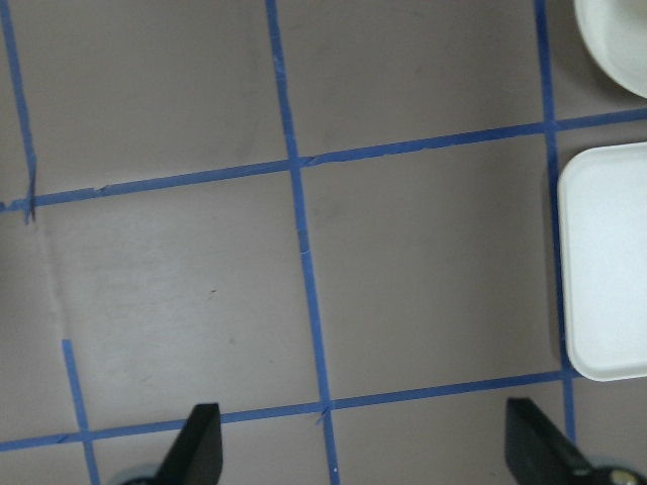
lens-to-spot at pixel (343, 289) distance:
0.454 metres
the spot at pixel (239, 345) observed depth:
0.463 metres
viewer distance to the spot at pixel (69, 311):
0.460 metres
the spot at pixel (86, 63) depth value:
0.432 metres
